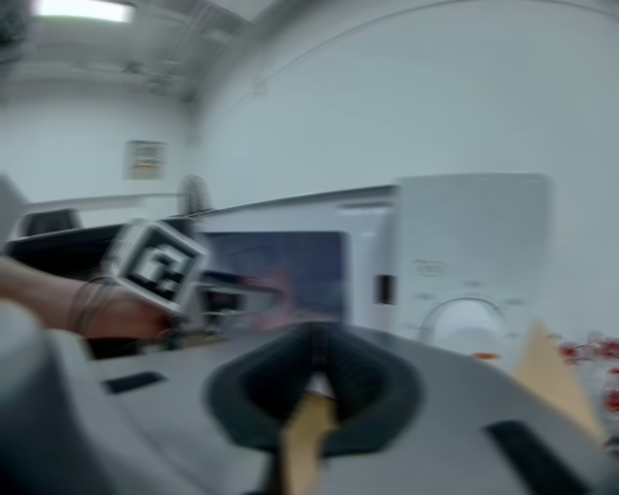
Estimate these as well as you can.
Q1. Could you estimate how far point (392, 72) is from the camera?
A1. 0.566 metres

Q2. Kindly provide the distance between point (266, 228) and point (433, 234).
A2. 0.153 metres

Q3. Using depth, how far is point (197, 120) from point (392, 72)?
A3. 2.687 metres

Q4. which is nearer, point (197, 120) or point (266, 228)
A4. point (266, 228)

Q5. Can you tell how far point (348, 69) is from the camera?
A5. 0.688 metres

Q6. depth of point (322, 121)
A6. 0.861 metres

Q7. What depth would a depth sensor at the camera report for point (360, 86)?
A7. 0.680 metres

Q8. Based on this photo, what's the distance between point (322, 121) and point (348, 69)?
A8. 0.342 metres

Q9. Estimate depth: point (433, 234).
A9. 0.075 metres

